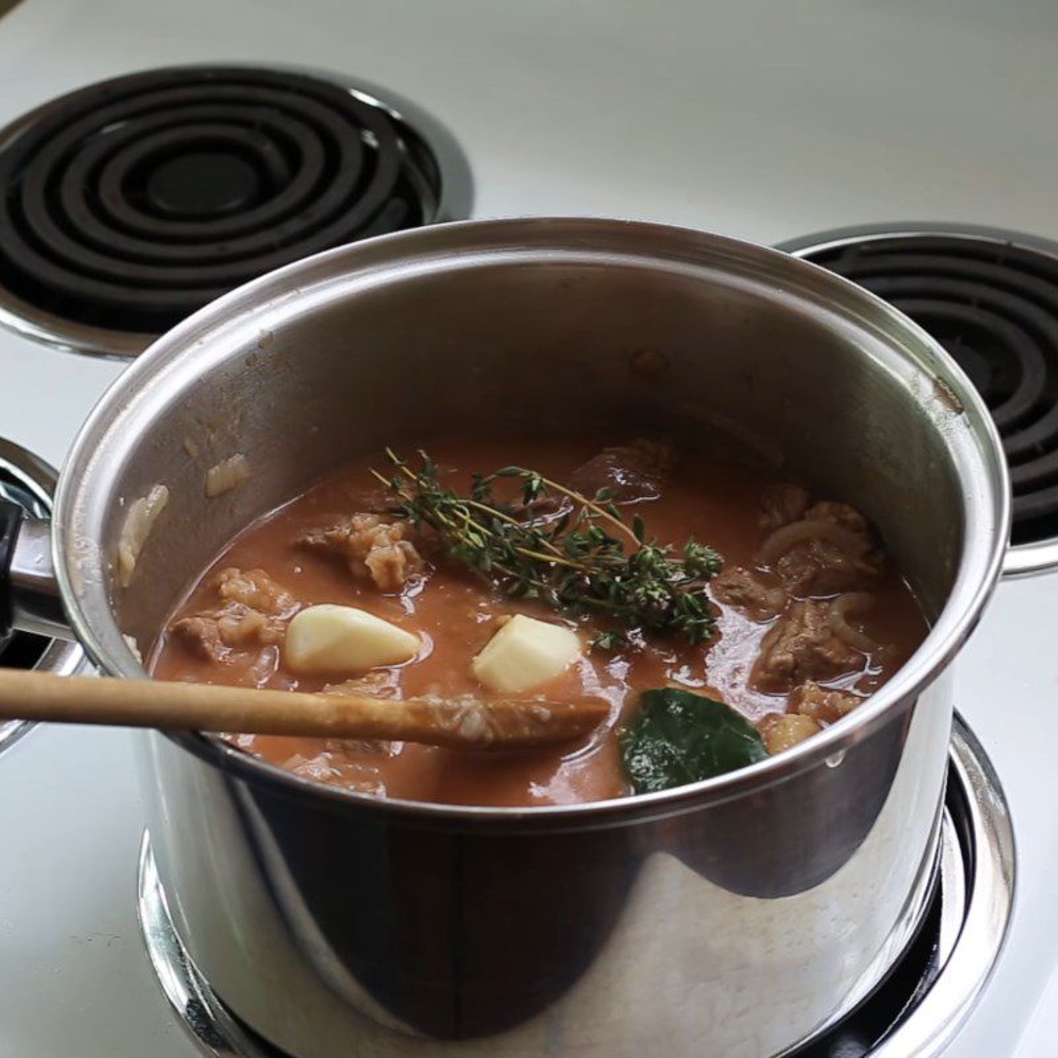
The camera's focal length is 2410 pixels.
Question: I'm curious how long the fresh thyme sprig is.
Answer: 8.2 cm

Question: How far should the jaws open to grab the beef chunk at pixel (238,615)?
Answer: 2.6 cm

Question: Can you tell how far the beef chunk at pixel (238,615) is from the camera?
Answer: 54.1 cm

